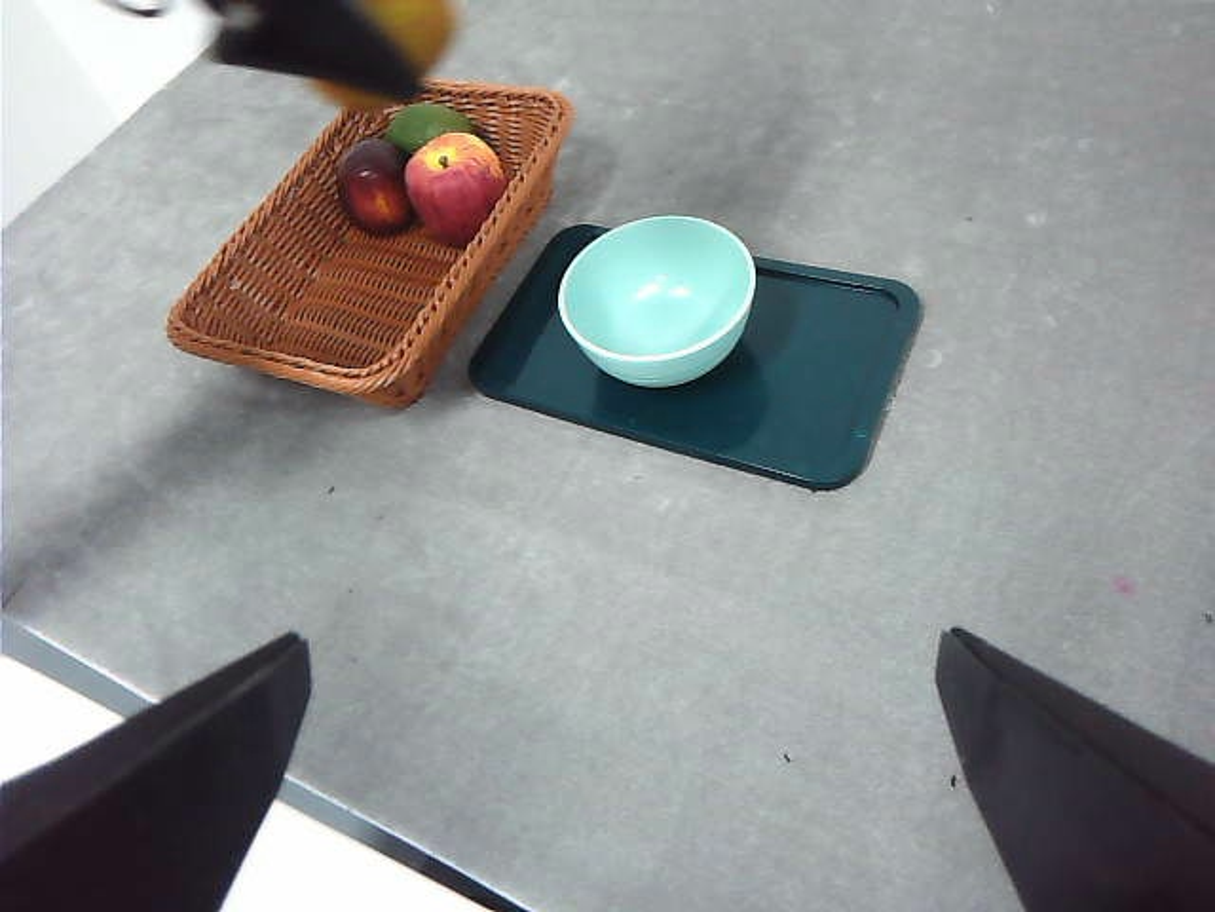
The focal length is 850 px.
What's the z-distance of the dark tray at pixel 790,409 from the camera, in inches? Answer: Approx. 20.3 in
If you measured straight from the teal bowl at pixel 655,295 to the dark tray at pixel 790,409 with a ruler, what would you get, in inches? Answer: Approx. 4.8 in
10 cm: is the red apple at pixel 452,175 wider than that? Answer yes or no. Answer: No
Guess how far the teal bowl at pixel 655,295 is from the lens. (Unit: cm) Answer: Approx. 56.3 cm
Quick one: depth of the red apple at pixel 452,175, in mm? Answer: Approx. 590 mm
